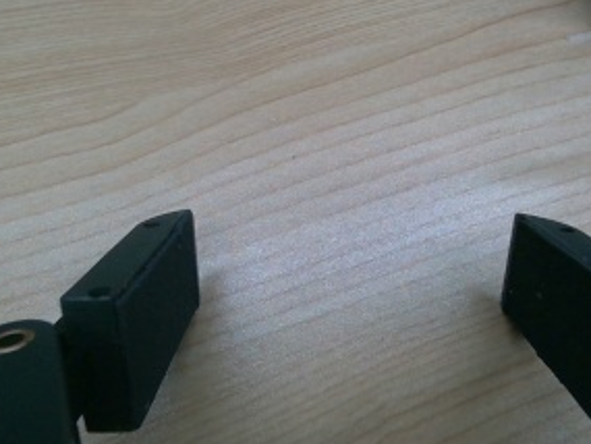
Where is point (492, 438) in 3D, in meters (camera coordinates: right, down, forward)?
(0.042, 0.046, 0.094)

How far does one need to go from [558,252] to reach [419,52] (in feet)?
0.305

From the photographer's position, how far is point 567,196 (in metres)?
0.120

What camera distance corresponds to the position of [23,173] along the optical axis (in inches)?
5.03

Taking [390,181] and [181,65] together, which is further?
[181,65]

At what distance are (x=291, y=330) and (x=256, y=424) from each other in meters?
0.021

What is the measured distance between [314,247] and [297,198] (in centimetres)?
1.5

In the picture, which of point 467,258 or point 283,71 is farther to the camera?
point 283,71

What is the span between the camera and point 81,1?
0.160m

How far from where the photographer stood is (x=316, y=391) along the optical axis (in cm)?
10.0

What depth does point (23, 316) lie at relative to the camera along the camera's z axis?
110mm

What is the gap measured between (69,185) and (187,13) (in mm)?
74

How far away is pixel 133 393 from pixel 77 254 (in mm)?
62

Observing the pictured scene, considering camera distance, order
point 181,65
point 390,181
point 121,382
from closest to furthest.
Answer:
point 121,382, point 390,181, point 181,65

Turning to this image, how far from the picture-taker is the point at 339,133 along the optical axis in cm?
13.2

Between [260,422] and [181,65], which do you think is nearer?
[260,422]

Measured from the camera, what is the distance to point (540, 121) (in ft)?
0.433

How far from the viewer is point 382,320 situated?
0.107m

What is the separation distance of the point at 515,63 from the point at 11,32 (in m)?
0.169

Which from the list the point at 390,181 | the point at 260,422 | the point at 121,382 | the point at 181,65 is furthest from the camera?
the point at 181,65

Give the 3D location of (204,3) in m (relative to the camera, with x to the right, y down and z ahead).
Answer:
(-0.032, -0.078, 0.159)

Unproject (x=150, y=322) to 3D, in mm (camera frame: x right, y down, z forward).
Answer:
(-23, 16, 72)

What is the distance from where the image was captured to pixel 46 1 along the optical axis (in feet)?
0.527
